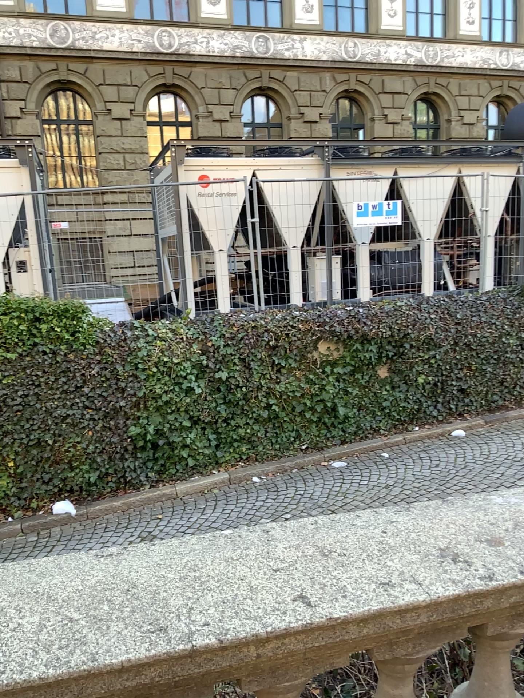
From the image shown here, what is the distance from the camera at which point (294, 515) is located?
49.1 inches

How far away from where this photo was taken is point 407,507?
1.27m

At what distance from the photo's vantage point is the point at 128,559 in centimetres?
105

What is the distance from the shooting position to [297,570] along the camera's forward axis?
3.35 ft

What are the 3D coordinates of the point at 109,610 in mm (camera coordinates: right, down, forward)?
(-237, 421, 903)

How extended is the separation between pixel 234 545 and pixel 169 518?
216 millimetres

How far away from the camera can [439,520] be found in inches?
47.1

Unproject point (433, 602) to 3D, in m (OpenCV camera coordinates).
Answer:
(0.30, 0.45, 0.99)

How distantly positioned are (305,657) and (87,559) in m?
0.42

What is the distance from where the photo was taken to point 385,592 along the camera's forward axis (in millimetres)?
971

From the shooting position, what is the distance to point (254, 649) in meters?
0.92

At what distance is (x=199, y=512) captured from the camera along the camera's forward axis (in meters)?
1.28

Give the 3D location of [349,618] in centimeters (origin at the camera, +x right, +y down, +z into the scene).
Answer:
(15, 46, 95)

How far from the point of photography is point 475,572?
3.36 ft
